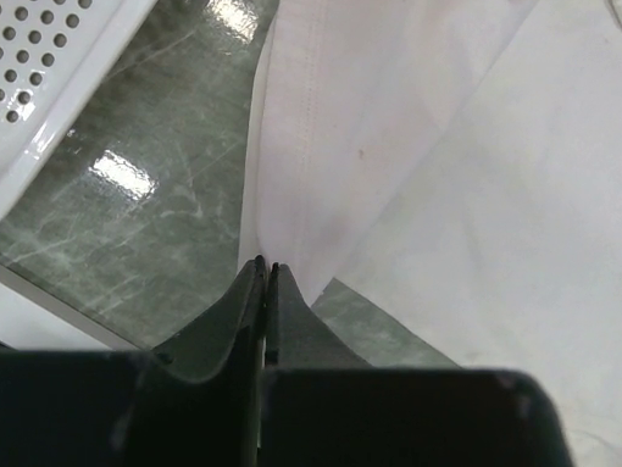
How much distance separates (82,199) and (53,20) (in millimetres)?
96

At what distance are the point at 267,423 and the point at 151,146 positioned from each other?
0.844 feet

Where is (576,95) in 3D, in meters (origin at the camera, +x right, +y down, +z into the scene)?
(0.168, -0.088, 0.306)

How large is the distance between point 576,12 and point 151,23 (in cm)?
25.2

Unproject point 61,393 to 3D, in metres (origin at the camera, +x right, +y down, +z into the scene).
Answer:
(-0.017, 0.011, 0.031)

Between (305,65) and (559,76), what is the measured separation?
0.163m

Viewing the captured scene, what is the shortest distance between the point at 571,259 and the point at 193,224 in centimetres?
25.9

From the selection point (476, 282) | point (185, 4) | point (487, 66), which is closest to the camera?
point (185, 4)

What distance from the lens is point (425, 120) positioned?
0.915ft

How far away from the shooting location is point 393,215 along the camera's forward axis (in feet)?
0.995

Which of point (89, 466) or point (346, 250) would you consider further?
point (346, 250)

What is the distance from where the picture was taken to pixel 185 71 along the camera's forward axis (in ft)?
0.844

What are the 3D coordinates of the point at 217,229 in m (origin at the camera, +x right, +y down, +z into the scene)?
(-0.057, -0.002, 0.287)

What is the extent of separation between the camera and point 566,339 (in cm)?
35.9

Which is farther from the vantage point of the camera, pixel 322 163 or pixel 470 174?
pixel 470 174

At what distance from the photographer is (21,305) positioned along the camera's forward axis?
0.257 m

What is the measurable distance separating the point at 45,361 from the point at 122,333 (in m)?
0.283

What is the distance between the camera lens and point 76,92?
0.572ft

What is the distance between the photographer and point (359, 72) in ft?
0.872

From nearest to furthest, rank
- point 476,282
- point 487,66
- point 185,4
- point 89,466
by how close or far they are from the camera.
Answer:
point 89,466, point 185,4, point 487,66, point 476,282

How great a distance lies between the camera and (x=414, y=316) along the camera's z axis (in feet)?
1.085

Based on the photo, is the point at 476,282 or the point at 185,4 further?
the point at 476,282

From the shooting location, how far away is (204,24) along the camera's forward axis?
0.828 feet
